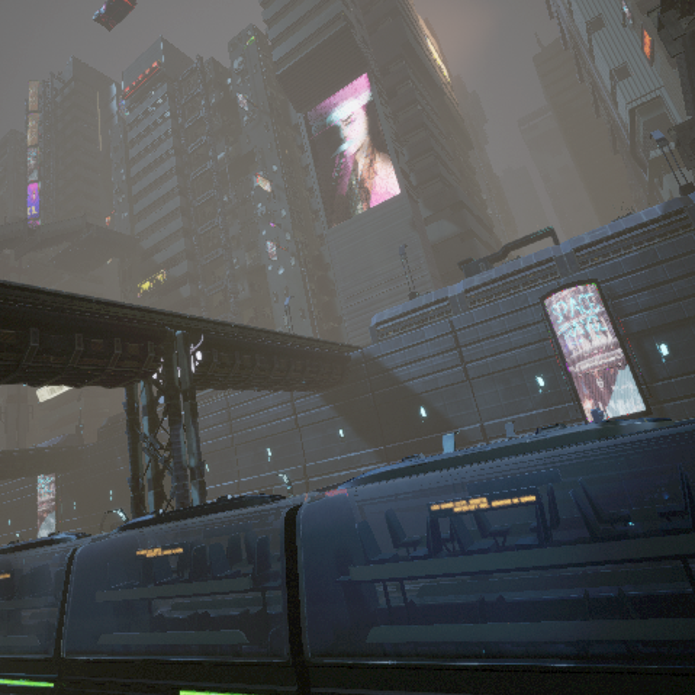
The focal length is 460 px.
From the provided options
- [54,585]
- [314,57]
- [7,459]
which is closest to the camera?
[54,585]

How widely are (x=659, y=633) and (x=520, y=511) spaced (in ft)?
60.6

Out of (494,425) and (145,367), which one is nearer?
(145,367)

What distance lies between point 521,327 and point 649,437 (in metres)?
7.38

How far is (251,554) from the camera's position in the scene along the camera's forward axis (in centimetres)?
1243

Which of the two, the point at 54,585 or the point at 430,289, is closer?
the point at 54,585

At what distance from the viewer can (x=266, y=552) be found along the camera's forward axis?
1100 cm

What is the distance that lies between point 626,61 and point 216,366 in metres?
45.4

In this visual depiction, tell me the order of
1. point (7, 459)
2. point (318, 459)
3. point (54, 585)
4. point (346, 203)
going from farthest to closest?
point (346, 203)
point (7, 459)
point (318, 459)
point (54, 585)

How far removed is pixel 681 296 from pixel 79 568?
25.3 m

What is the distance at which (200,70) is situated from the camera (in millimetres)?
58757

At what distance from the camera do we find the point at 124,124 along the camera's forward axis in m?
67.7

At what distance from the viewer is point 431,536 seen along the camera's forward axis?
8.71 meters

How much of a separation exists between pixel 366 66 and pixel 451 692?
164 feet

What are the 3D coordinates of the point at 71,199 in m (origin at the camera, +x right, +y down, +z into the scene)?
(-46.52, -25.17, 75.89)

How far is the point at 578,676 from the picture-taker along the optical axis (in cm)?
692

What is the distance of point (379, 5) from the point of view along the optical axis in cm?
4883

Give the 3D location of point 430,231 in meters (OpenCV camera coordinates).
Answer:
(7.73, -11.06, 42.87)

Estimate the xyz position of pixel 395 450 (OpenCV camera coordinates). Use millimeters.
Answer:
(2750, 5832, 27600)

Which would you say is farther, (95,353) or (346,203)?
(346,203)

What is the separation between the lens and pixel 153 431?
20.0 m

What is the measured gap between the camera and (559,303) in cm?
2353

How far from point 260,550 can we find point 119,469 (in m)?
35.4
